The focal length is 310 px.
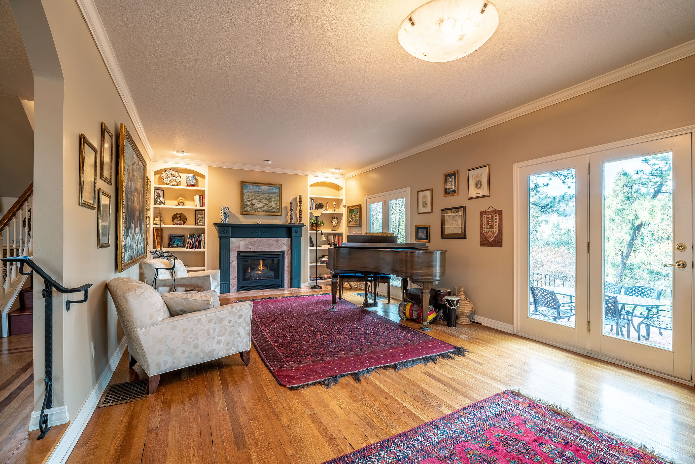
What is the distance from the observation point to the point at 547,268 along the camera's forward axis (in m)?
3.34

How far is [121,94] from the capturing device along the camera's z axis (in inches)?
116

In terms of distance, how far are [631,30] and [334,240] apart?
19.6 ft

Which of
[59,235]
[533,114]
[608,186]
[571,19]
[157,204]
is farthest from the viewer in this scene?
[157,204]

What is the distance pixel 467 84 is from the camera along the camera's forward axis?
2939mm

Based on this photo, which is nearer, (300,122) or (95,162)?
(95,162)

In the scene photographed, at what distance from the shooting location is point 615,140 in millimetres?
2801

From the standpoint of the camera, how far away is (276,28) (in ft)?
7.14

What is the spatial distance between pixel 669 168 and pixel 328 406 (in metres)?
3.25

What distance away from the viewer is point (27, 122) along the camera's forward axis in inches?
140

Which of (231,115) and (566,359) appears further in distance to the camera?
(231,115)

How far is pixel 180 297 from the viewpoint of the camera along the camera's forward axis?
97.2 inches

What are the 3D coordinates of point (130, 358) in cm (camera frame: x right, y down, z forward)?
(-187, 109, 266)

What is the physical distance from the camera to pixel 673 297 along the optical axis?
2.47m

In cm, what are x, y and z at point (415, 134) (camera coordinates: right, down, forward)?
(97, -140, 445)

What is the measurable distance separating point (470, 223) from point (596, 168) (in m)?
1.51

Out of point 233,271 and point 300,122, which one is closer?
point 300,122

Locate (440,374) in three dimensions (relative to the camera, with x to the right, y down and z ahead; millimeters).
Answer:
(770, 1182, 2561)

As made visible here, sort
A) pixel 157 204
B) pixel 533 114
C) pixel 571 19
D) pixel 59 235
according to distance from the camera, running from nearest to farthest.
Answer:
pixel 59 235 < pixel 571 19 < pixel 533 114 < pixel 157 204

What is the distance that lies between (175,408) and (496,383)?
2.33 meters

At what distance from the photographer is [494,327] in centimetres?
384

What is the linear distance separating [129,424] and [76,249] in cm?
109

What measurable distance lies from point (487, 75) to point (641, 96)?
1.29 meters
